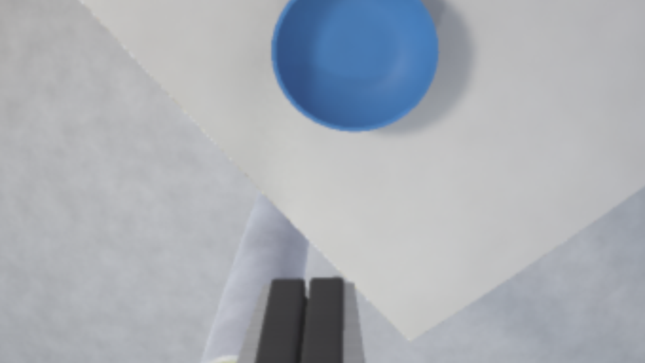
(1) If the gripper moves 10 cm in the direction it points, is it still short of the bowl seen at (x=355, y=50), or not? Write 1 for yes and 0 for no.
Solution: 1
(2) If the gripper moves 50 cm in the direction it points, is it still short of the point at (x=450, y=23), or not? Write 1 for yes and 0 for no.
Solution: 0
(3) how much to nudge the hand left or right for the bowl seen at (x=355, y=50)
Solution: Right 1.0 cm
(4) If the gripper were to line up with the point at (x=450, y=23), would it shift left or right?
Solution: Right
